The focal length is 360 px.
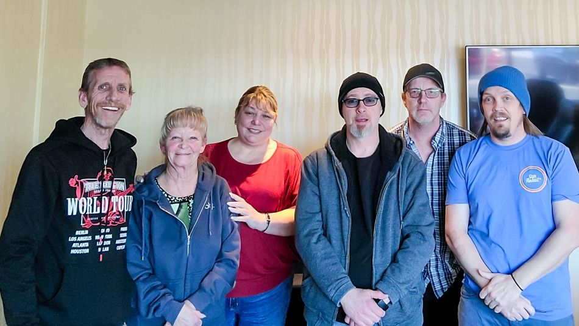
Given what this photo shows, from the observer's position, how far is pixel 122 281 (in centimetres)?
139

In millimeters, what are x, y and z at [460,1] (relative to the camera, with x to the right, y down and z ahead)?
(1187, -1122, 2514)

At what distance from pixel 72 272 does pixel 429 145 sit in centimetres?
165

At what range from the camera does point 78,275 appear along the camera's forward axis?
4.24ft

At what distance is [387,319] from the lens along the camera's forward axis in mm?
1321

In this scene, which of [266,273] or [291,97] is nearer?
[266,273]

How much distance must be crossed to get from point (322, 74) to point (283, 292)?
1524 millimetres

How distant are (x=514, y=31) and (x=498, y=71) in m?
1.19

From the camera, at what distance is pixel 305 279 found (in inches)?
58.8

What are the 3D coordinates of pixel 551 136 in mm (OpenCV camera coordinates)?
(1691, -169, 2338)

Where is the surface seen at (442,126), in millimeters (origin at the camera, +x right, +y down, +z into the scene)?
(773, -185, 1832)

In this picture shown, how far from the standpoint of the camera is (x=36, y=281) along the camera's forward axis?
1.26 m

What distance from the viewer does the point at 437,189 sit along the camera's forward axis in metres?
1.74

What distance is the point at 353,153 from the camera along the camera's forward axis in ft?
4.96

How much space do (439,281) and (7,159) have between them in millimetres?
2205

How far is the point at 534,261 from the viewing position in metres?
1.41

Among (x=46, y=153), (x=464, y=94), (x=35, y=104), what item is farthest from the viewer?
(x=464, y=94)

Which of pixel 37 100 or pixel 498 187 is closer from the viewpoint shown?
pixel 498 187

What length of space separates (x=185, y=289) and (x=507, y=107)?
1.52 metres

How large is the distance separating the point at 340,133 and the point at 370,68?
1.15 metres

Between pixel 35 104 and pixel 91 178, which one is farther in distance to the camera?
pixel 35 104

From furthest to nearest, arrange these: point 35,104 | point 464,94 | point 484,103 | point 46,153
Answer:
point 464,94, point 35,104, point 484,103, point 46,153

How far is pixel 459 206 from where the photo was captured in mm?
1564
